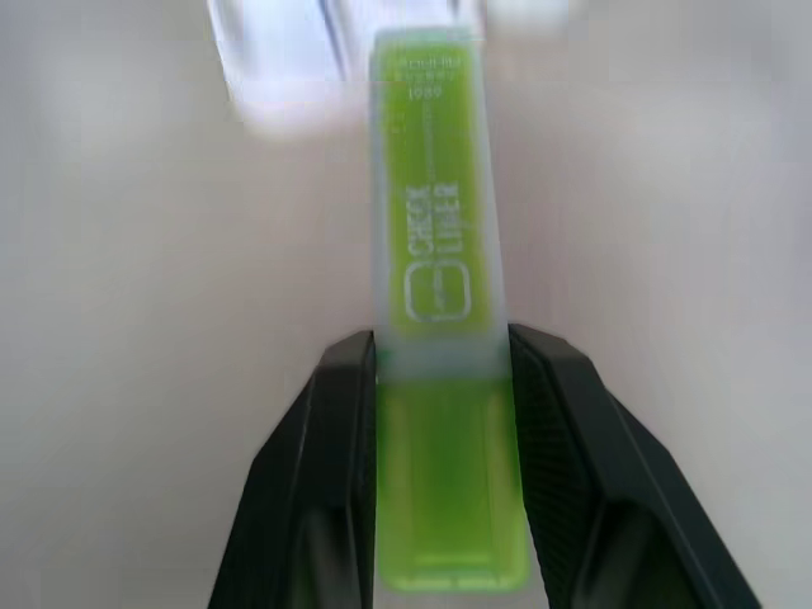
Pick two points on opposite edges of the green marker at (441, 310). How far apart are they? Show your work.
Actual size ≈ 2.2 cm
Edge pixels: (377, 313), (504, 308)
Size in pixels = √((504 - 377)² + (313 - 308)²) = 127 px
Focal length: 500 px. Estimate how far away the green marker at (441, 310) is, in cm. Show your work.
Distance from the camera = focal length × actual size / size in pixels = 500 × 2.2 / 127 = 8.7 cm
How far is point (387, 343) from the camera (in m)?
0.087
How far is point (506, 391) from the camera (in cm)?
8.4
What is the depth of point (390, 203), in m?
0.095
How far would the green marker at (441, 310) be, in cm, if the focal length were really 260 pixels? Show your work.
Distance from the camera = focal length × actual size / size in pixels = 260 × 2.2 / 127 = 4.5 cm
